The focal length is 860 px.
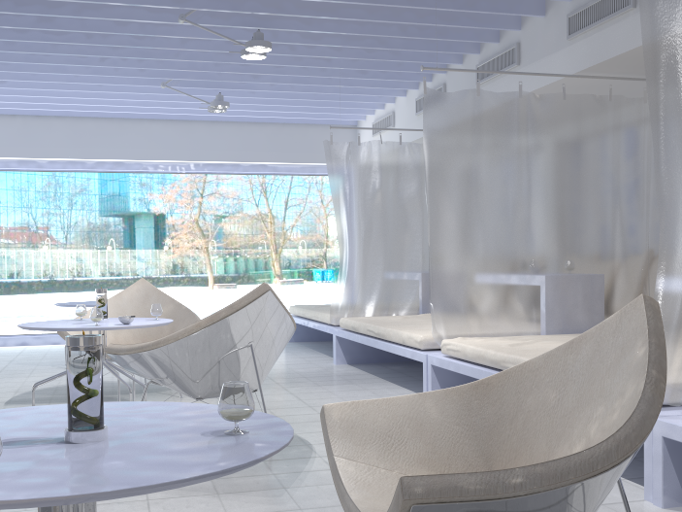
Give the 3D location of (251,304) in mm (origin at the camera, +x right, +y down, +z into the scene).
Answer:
(-405, 221, 3909)

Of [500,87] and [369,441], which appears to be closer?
[369,441]

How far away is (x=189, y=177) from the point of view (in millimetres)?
11430

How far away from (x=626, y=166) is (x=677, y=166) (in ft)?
8.39

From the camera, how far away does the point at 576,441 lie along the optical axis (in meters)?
1.92

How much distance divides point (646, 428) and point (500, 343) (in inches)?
118

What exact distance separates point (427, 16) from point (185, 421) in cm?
472

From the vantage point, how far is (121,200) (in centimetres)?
1120

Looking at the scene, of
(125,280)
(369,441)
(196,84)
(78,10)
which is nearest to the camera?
(369,441)

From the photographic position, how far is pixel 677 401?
115 inches

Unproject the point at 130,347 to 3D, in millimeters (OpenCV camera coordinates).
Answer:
(-969, 421, 3964)

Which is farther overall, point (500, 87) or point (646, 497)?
point (500, 87)

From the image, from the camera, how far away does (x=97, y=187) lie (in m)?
11.1

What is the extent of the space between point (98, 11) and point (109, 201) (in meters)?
5.72

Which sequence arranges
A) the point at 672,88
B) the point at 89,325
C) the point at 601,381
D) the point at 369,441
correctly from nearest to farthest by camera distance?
the point at 601,381, the point at 369,441, the point at 672,88, the point at 89,325

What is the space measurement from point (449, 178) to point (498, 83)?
5.54 ft

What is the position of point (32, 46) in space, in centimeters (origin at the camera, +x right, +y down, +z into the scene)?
(-232, -157, 658)

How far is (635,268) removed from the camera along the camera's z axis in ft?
17.7

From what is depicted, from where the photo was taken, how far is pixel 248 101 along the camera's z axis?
8761 mm

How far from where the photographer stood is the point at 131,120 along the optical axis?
9517 millimetres

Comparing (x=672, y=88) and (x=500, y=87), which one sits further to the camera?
(x=500, y=87)

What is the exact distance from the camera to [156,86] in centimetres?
819

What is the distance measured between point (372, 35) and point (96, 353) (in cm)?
502
